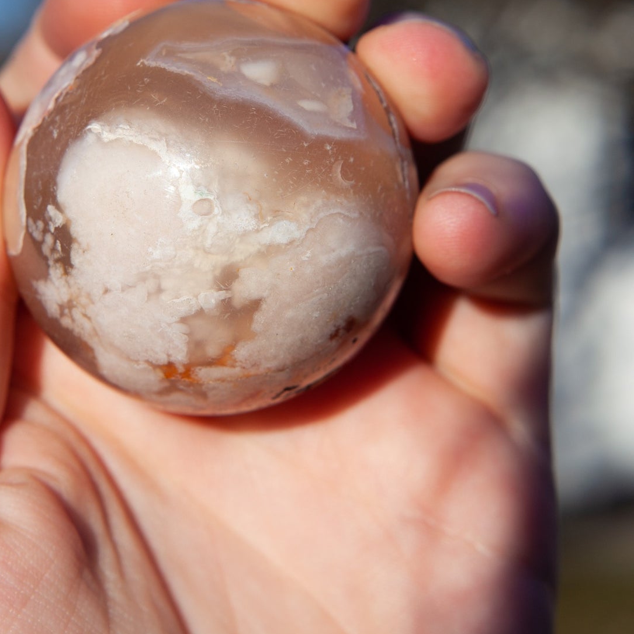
Work out how far the flower agate sphere at (210, 207) is from the camera's viewpoint. A rough figure will do. Say it as you would aloud.
Fourteen centimetres.

Could you tell me whether the flower agate sphere at (210, 207) would fit into a gap 13 centimetres wide?
Yes.

